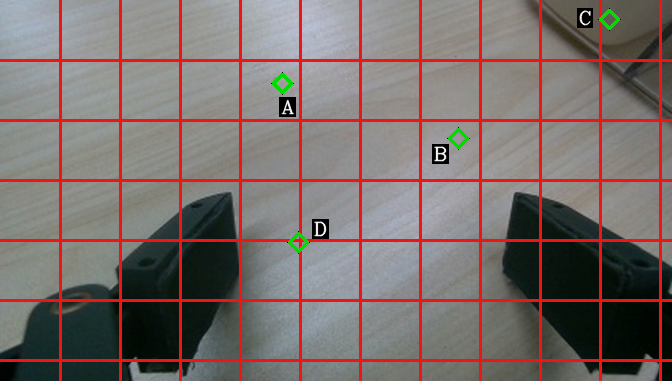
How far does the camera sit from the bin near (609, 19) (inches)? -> Around 6.0 in
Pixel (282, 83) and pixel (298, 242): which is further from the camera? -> Pixel (282, 83)
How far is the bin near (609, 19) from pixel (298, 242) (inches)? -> Around 6.6 in
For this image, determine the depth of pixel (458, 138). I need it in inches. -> Around 5.5 in
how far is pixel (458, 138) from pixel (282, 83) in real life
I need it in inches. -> Around 3.2 in
